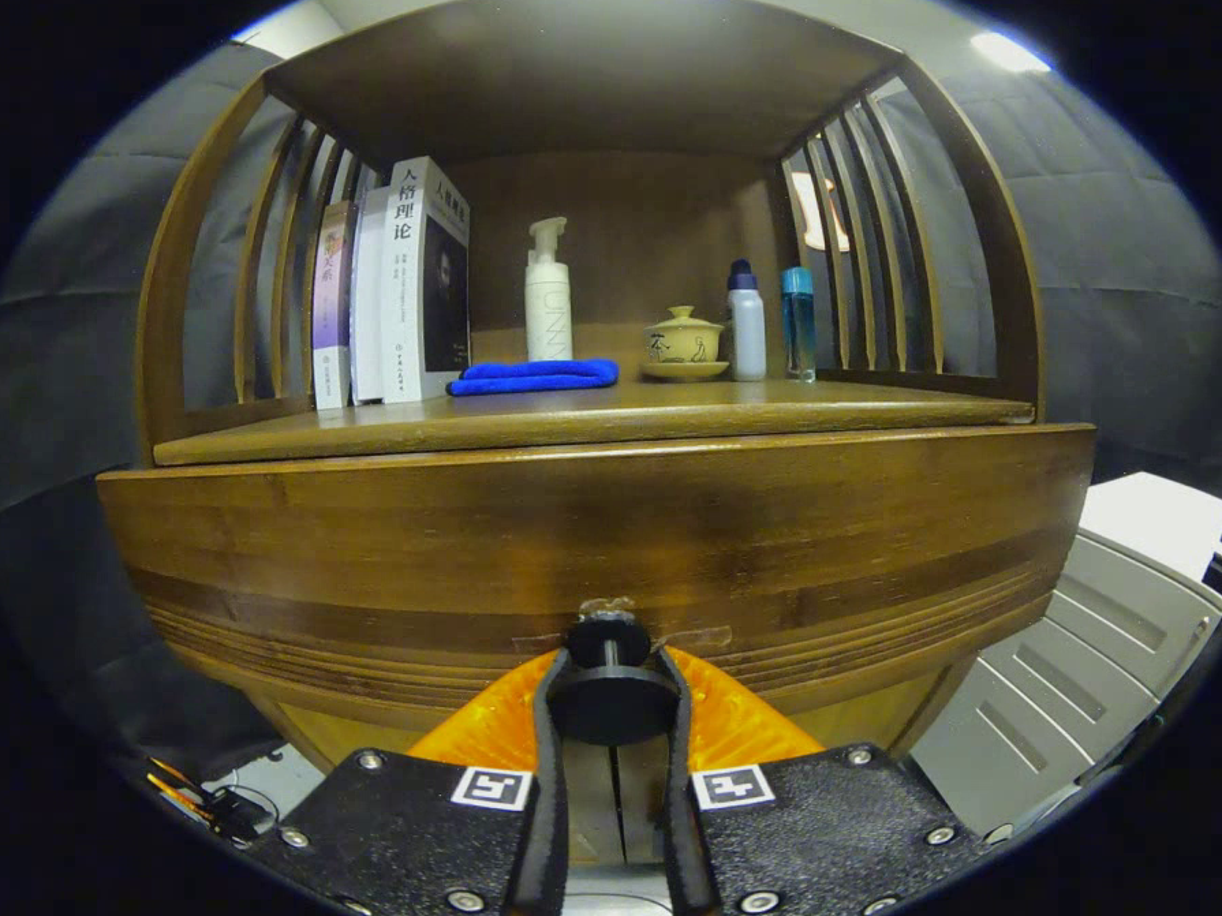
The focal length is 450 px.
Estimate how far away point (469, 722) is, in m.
0.096
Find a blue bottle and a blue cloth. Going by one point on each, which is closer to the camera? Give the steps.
Blue bottle: pixel (796, 279), depth ≈ 40.4 cm
Blue cloth: pixel (553, 374), depth ≈ 36.6 cm
Comparison: 36.6 < 40.4
Closer: blue cloth
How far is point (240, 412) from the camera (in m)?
0.248
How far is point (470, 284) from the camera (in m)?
0.475
